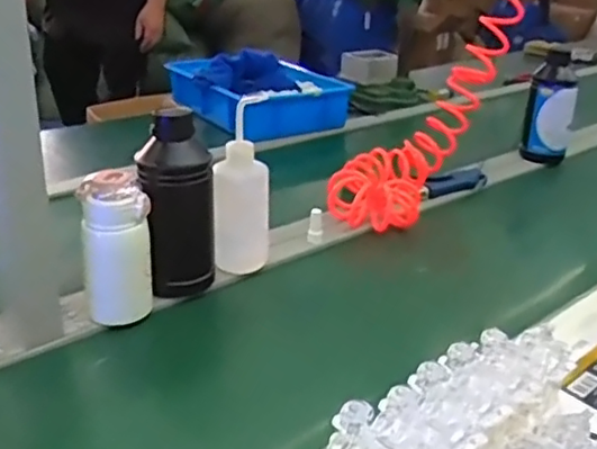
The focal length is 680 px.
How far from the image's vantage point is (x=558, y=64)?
49.14 inches

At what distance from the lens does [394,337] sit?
0.970 metres

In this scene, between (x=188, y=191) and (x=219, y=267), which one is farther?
(x=219, y=267)

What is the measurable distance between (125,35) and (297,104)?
124.3 centimetres

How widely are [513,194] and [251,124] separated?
20.46 inches

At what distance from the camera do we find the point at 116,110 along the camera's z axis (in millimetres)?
2289

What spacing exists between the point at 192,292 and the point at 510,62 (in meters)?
1.864

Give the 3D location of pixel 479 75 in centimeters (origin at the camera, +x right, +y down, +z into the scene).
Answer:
(32.1, -26.3, 117.6)

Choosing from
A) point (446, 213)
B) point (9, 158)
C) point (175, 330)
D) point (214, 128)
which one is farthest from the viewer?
point (214, 128)

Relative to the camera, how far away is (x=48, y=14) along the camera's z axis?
2.446 m

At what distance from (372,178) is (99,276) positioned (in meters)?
0.451

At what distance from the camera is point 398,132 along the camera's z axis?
1.539 m

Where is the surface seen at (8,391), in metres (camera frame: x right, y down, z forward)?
(-0.282, 0.161, 0.694)

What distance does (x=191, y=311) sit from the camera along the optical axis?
2.754ft

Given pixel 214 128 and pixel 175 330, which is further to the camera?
pixel 214 128

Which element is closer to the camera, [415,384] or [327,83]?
[415,384]

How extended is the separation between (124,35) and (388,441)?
84.00 inches

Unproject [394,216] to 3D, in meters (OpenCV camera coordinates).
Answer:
(0.143, -0.012, 1.010)

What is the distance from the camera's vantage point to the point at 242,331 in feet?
2.902

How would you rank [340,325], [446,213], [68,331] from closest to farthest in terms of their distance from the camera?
[68,331] → [340,325] → [446,213]

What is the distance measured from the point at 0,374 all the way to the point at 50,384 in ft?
0.158

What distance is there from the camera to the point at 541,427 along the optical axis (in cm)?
63.8

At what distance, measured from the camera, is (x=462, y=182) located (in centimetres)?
116.0
